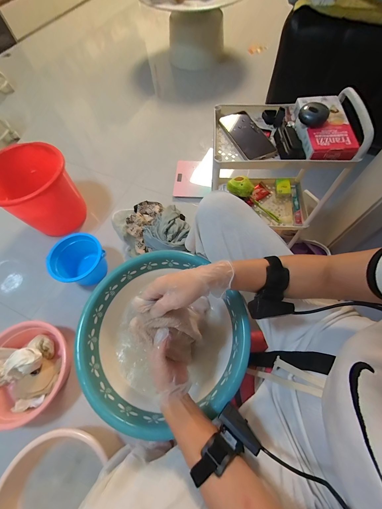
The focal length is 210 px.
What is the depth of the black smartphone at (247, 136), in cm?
51.4
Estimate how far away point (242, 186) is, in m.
0.697
